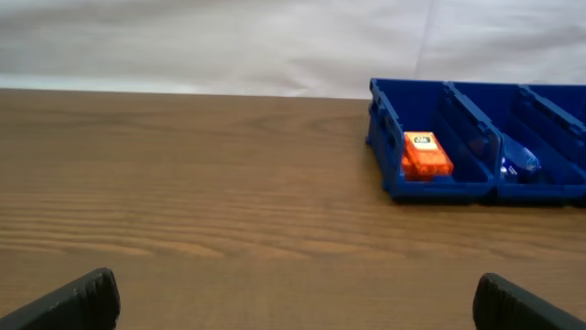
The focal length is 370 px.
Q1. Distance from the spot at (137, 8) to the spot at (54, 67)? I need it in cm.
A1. approx 17.8 cm

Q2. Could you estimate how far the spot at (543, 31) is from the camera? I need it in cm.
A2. It's about 53.8 cm away.

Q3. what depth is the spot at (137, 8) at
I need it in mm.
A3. The camera is 515 mm from the spot at (137, 8).

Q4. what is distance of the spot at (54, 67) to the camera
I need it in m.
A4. Around 0.569 m.

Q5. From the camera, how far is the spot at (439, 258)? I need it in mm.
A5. 326 mm.

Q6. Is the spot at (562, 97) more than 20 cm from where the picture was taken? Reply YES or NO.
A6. YES

